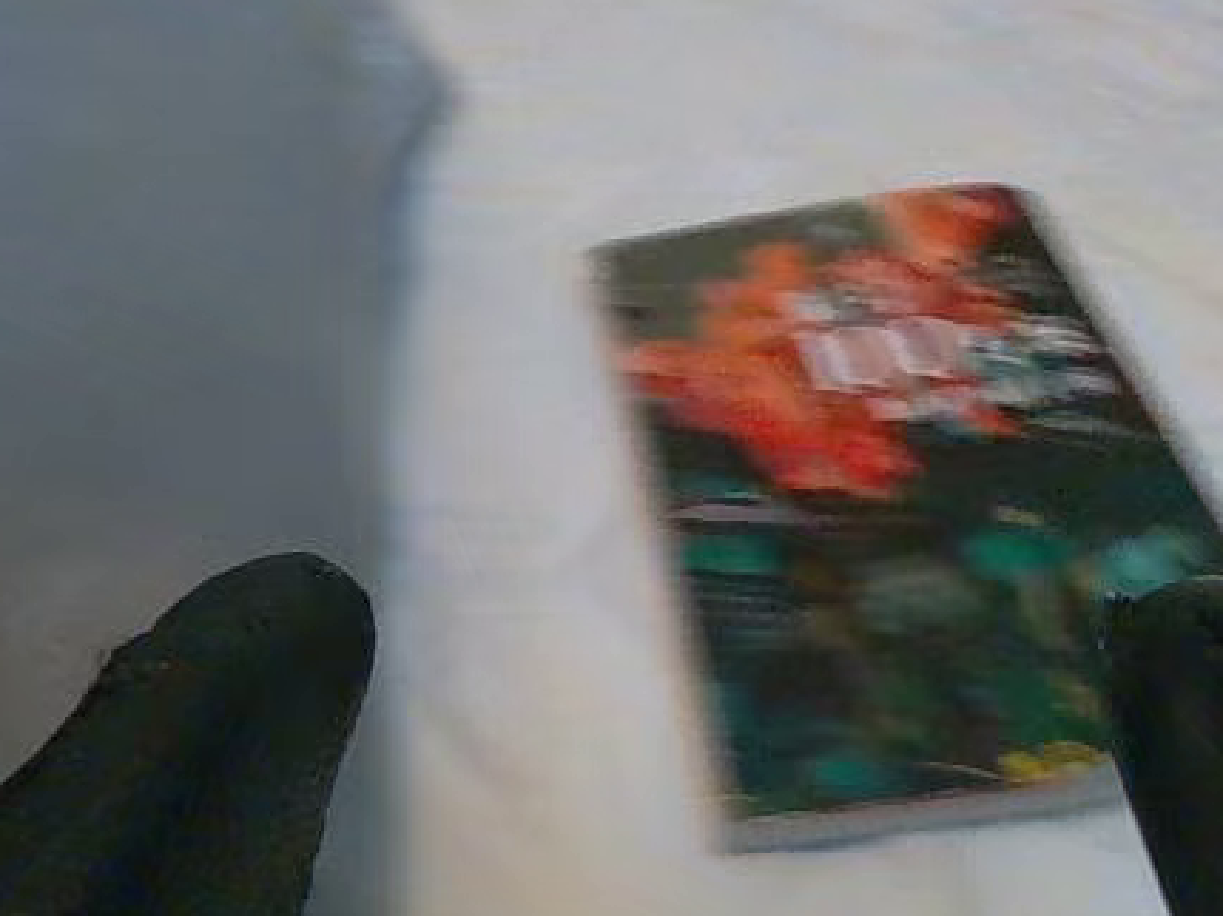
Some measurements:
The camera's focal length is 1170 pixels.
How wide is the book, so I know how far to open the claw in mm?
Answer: 139 mm.
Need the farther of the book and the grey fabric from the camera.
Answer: The book.
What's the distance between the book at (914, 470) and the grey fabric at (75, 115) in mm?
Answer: 212 mm.
